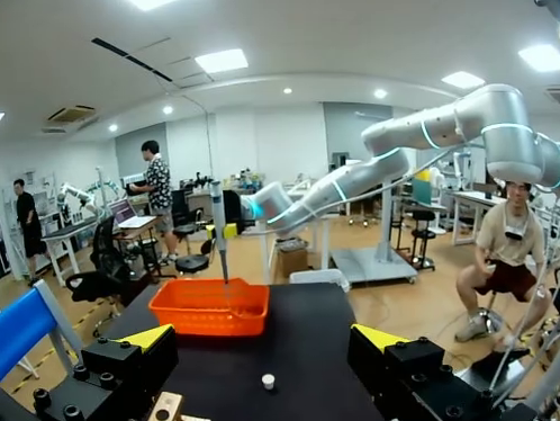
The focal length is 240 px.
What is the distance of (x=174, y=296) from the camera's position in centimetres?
61.1

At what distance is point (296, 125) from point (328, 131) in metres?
0.740

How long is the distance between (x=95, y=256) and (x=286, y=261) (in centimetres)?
170.3

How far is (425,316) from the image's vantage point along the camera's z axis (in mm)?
1508

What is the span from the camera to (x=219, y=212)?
0.471 metres

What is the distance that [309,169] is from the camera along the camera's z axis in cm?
527.4

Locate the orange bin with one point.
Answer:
(210, 307)

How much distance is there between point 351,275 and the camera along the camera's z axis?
6.979 feet

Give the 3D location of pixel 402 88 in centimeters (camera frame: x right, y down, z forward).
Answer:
(222.7, -227.4, 352.9)

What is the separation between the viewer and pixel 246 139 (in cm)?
490.8

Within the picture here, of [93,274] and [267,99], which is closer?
[93,274]

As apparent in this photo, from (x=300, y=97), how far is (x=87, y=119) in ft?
13.918

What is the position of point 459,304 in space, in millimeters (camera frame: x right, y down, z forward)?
(1625, 755, 1559)

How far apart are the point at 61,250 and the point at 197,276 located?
11.049ft

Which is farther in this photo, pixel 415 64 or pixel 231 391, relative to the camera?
pixel 415 64

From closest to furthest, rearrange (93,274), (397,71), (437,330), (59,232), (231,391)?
1. (231,391)
2. (93,274)
3. (437,330)
4. (59,232)
5. (397,71)

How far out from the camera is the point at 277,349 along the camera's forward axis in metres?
0.458

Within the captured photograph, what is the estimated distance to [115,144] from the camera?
513.9cm
